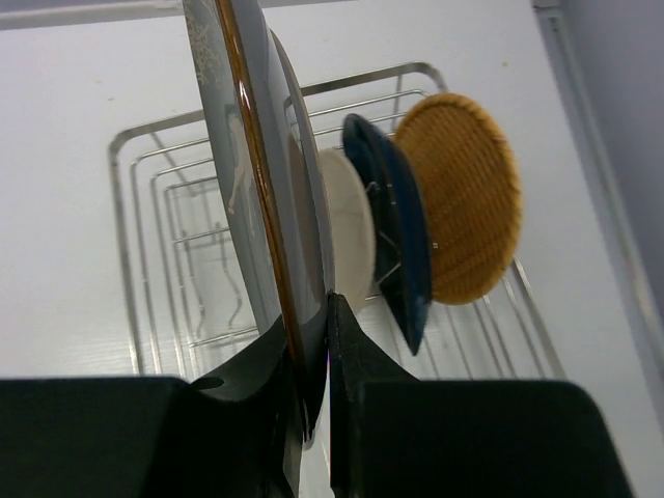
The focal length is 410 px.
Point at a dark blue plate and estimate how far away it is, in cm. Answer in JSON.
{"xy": [402, 274], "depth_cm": 31.8}
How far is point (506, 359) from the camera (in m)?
0.409
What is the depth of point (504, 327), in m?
0.418
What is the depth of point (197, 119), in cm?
38.5
